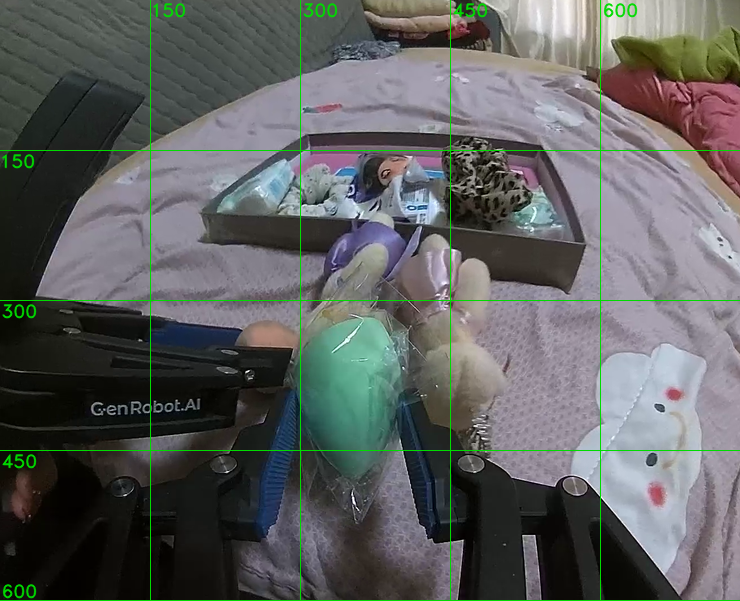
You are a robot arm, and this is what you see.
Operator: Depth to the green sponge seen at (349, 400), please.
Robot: roughly 4.4 in
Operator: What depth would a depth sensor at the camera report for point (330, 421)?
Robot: roughly 4.4 in
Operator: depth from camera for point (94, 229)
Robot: roughly 12.7 in
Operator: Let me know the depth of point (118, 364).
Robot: roughly 3.1 in
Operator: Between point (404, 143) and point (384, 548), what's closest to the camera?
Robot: point (384, 548)
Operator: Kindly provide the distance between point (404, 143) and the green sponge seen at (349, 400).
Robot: roughly 14.5 in
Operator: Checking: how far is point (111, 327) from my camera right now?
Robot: roughly 5.2 in
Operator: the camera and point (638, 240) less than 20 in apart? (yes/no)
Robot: yes
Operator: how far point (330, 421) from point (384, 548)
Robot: roughly 2.7 in
